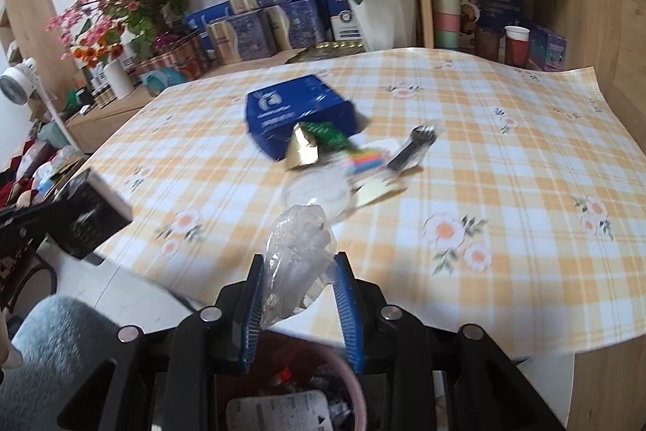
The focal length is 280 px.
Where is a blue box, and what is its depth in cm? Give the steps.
Pixel: (273, 109)
Endpoints: (248, 131), (345, 99)
Span in the image = √((345 - 248)² + (131 - 99)²) = 102 px
Physical span ≈ 14.5 cm
Distance = focal length · physical span / span in the image = 280 · 14.5 / 102 = 39.8 cm
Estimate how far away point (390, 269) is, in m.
0.202
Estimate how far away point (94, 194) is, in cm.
14.1
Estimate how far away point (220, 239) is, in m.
0.263
